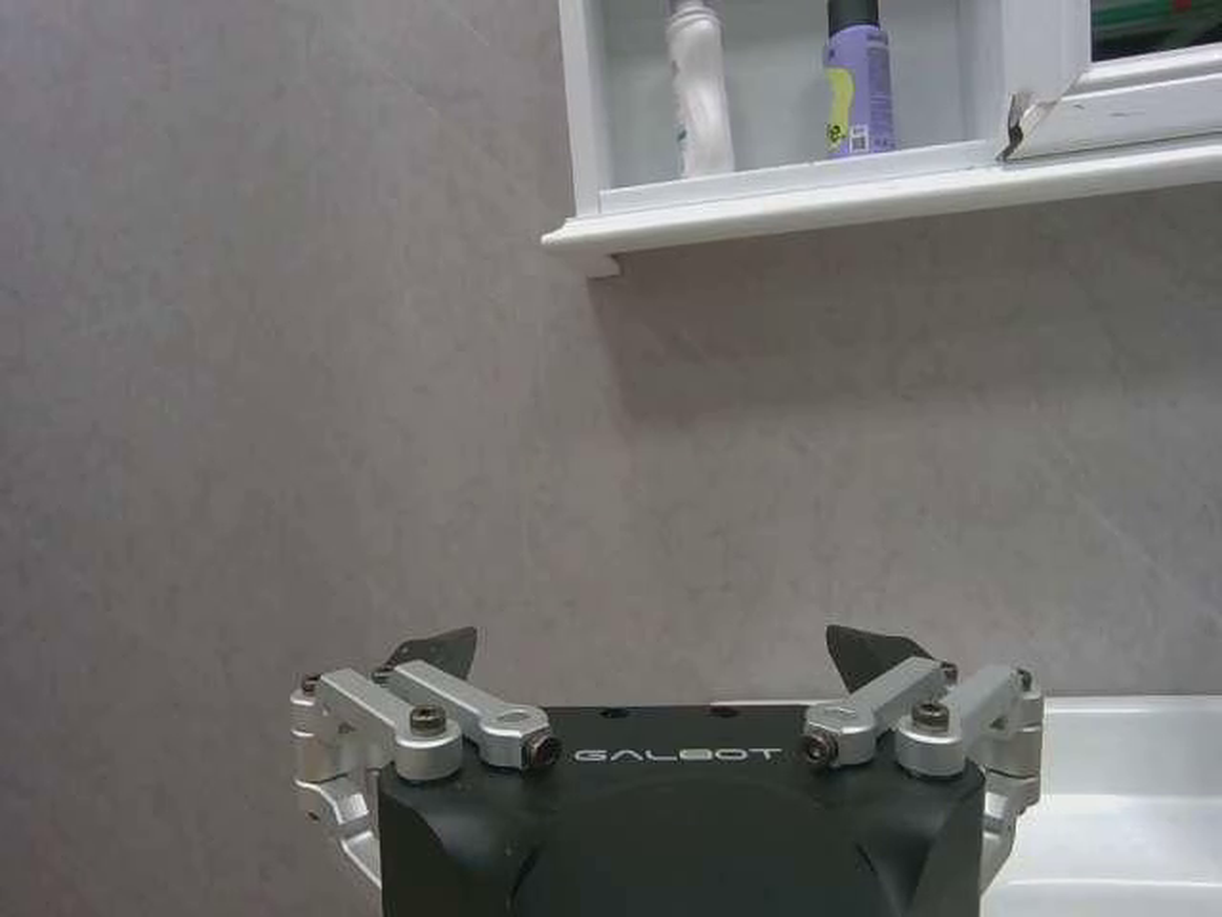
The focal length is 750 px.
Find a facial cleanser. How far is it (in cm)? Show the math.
Position in the image: (701, 90)
Edge pixels: (673, 90), (725, 85)
Apparent span = sqrt((725 - 673)^2 + (90 - 85)^2) = 52 px
Physical span ≈ 3.6 cm
Distance = focal length * physical span / apparent span = 750 * 3.6 / 52 = 51.9 cm
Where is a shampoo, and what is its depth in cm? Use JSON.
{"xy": [860, 81], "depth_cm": 50.4}
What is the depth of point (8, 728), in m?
0.789
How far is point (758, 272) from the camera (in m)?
0.598
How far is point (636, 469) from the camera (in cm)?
63.4
